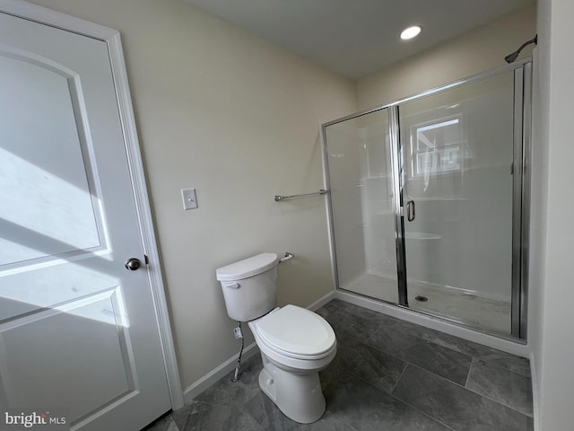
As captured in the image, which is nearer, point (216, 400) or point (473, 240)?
point (216, 400)

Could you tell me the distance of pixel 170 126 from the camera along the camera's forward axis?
1.29 meters

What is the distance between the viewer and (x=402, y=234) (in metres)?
2.03

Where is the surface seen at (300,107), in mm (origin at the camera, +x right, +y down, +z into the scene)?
(113, -939, 2016)

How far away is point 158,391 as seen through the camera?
1263 millimetres

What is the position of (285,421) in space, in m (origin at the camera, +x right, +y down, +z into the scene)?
(-0.01, 1.07, 1.21)

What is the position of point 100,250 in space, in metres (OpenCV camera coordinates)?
(-0.87, 0.16, 1.08)

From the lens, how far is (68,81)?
39.4 inches

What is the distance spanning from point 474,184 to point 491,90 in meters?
0.76

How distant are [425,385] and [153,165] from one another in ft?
6.39

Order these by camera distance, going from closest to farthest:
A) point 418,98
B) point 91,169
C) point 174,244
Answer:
1. point 91,169
2. point 174,244
3. point 418,98

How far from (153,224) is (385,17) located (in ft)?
6.64

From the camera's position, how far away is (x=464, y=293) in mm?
2170

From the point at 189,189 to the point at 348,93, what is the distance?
81.9 inches

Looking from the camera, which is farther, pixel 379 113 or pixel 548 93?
pixel 379 113

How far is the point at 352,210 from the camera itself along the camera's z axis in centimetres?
252

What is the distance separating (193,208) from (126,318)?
642 millimetres

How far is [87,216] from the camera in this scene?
1.05 m

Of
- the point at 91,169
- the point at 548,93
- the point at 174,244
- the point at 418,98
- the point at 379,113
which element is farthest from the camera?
the point at 379,113

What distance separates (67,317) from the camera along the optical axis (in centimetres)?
101

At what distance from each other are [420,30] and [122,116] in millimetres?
2169

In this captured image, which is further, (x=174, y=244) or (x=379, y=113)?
(x=379, y=113)

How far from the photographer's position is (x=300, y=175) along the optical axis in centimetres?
204
